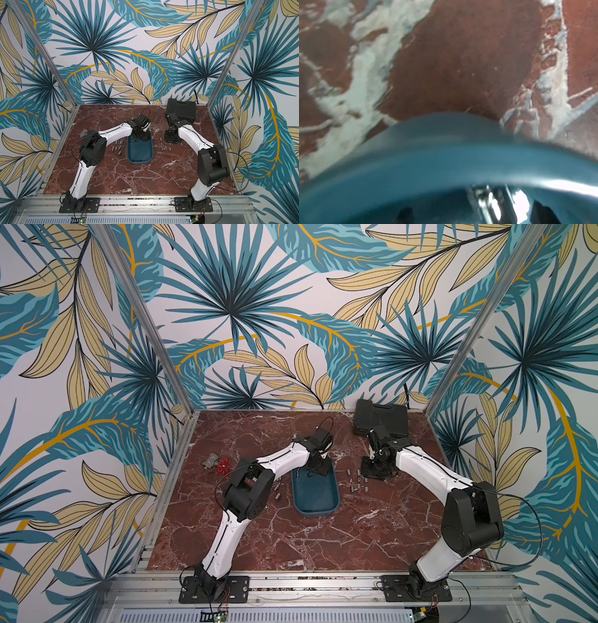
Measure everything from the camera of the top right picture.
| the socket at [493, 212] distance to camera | 105mm. |
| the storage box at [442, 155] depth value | 43mm. |
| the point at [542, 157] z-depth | 44mm. |
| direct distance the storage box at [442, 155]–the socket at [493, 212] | 69mm. |
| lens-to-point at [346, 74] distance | 104mm. |
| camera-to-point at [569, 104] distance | 114mm. |
